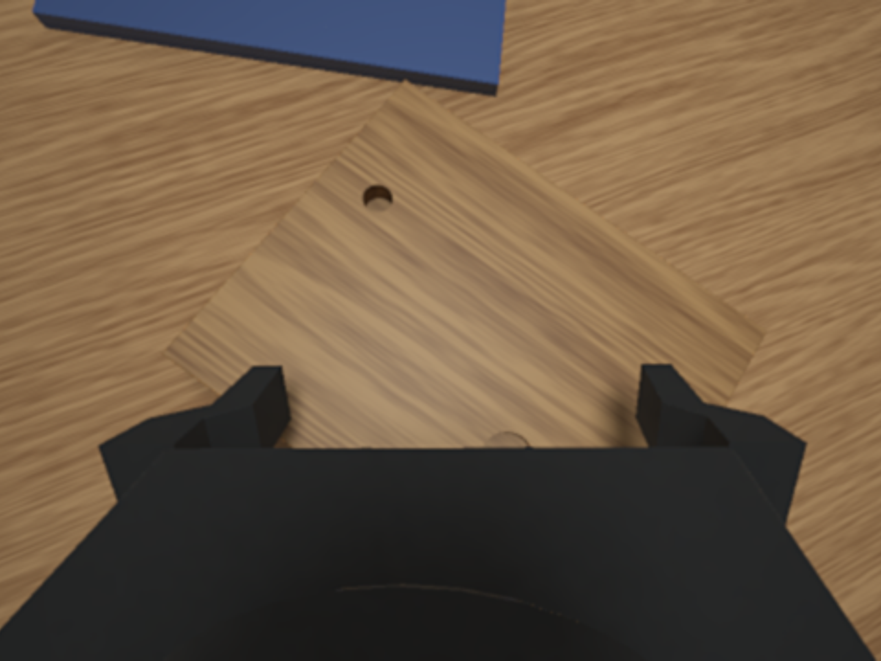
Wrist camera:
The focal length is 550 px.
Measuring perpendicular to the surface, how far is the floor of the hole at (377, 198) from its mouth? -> 11mm.
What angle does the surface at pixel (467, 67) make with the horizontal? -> 0 degrees.
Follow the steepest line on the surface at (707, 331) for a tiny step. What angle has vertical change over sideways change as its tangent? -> 0 degrees.
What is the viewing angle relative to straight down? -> 13 degrees.
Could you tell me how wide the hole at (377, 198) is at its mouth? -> 11mm.
